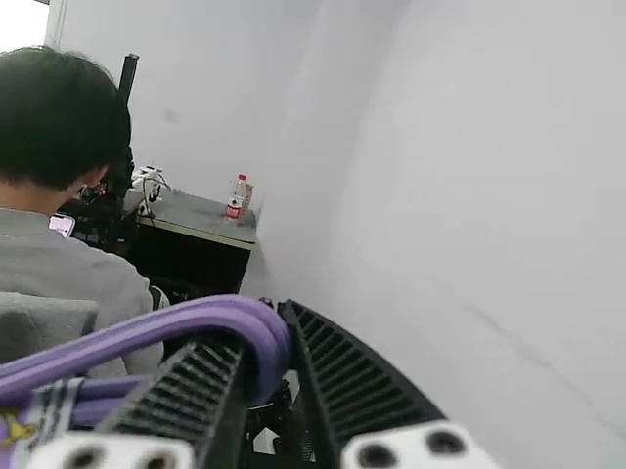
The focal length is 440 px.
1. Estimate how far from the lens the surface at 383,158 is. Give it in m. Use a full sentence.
The distance from the camera to the surface at 383,158 is 1.395 meters.
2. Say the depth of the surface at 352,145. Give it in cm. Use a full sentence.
The camera sees the surface at 352,145 at a depth of 176.6 centimeters.
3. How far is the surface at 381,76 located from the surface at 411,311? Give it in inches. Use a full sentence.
As the crow flies, the surface at 381,76 to the surface at 411,311 is 38.2 inches.
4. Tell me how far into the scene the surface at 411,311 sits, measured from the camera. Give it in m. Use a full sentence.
From where the picture was taken, the surface at 411,311 is about 0.995 meters away.
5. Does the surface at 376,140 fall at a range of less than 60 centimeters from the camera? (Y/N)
N
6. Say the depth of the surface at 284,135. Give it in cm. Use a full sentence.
The distance from the camera to the surface at 284,135 is 186.0 centimeters.
